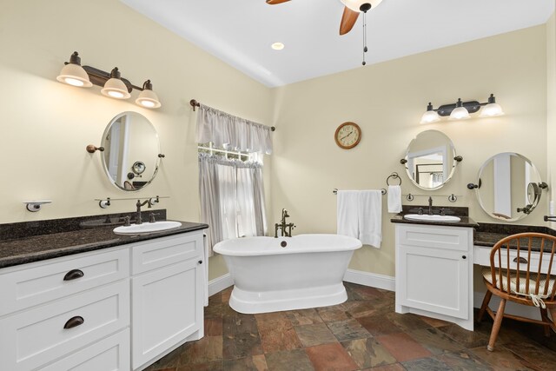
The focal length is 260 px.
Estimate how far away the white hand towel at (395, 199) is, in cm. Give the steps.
Edges: (394, 185), (395, 213)
Physical span ≈ 33.1 cm
Span in pixels = √((395 - 394)² + (213 - 185)²) = 28 px
Distance from the camera = focal length × physical span / span in pixels = 260 × 33.1 / 28 = 307.4 cm
